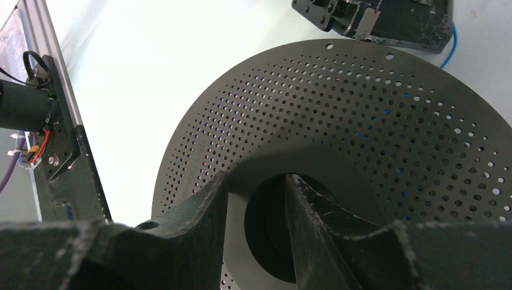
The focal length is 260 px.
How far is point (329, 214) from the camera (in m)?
0.084
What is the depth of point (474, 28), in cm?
16.1
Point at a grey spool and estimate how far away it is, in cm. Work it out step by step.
Position in the image: (335, 111)
Endpoints: (153, 210), (486, 103)
Apparent size = √((486 − 153)² + (210 − 103)²) = 350 px
True size ≈ 18.1 cm
Depth = focal length × true size / apparent size = 260 × 18.1 / 350 = 13.4 cm
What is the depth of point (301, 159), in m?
0.130
